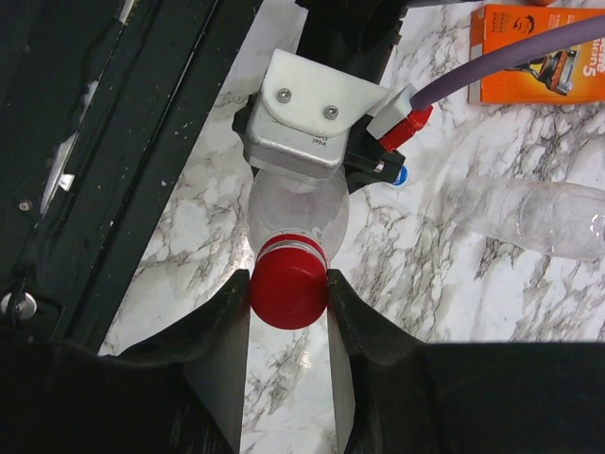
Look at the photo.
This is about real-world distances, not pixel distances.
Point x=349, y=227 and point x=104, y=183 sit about twenty-six centimetres from each other.
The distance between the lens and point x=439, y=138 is forty-three centimetres.
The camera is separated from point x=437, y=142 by forty-three centimetres.
